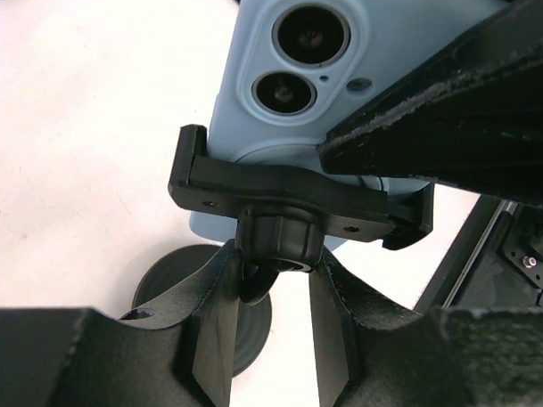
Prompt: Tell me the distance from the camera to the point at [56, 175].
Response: About 300 mm

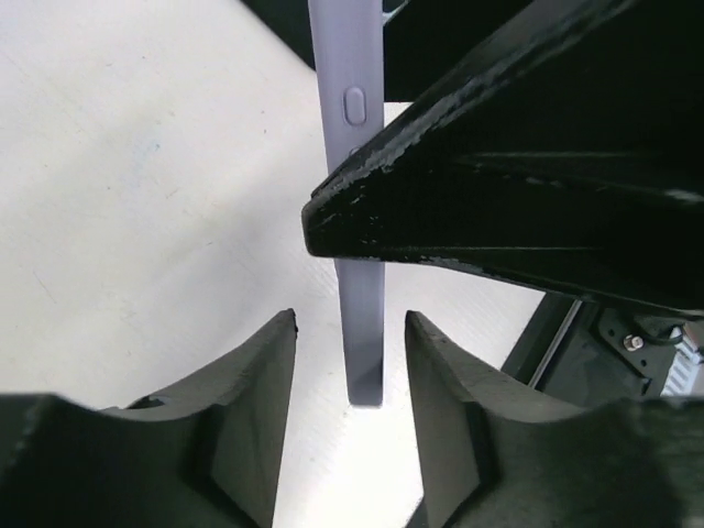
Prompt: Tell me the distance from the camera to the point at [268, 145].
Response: About 326 mm

